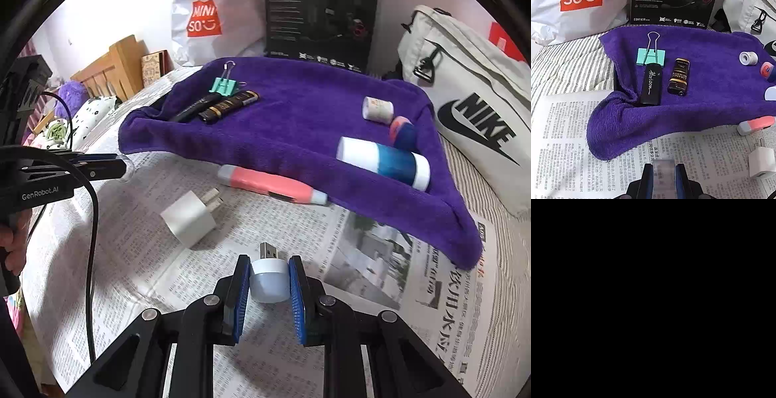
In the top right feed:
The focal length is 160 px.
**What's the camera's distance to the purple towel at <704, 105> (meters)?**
0.15 m

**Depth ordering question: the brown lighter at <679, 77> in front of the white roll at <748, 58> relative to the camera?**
yes

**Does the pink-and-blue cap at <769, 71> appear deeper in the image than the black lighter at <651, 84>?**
yes

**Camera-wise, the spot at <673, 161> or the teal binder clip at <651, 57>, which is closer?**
the spot at <673, 161>

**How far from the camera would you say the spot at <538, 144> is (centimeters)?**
14 cm

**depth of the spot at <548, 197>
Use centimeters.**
10 cm

